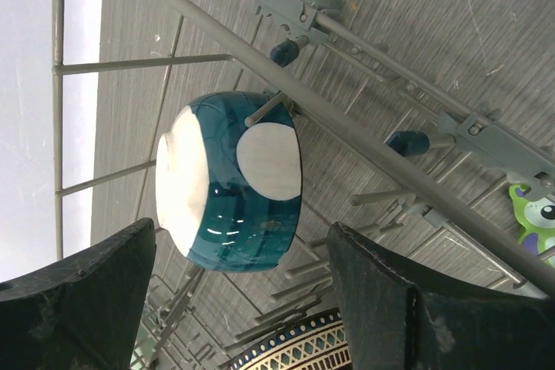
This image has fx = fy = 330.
Question: What is the depth gap between the gripper fingertips and the blue-and-white bowl at (227, 163), along the approach direction only?
Answer: 3.1 centimeters

Question: What lateral offset separates the blue-and-white bowl at (227, 163) from the gripper's fingertips?
Answer: 0.6 centimeters to the left

